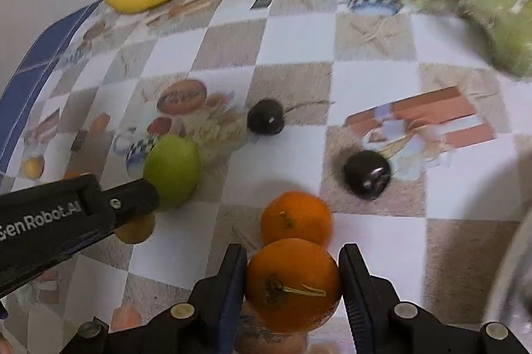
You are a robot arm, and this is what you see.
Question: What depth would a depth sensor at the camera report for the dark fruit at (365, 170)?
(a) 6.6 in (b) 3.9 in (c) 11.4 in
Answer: a

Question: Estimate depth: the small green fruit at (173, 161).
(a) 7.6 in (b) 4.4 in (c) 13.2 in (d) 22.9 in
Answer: a

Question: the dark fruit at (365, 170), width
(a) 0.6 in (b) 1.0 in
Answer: b

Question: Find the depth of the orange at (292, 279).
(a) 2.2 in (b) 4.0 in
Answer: b

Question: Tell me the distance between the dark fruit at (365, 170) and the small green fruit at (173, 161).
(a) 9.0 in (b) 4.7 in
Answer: b

